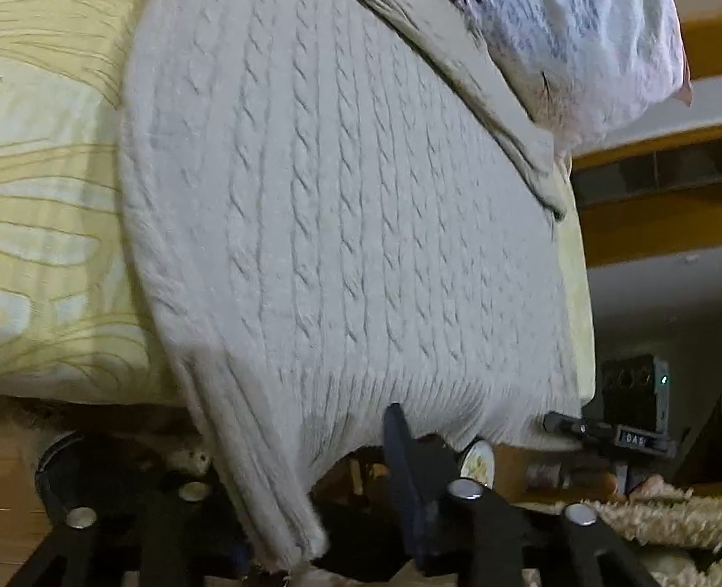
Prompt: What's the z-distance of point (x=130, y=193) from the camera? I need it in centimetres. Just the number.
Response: 8.6

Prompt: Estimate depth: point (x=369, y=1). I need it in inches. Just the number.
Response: 8.1

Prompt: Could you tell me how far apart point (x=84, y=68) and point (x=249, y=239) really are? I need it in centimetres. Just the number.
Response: 7.8

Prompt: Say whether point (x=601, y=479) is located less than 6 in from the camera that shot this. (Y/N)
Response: N

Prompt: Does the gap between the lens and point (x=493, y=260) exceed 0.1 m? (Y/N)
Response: Y

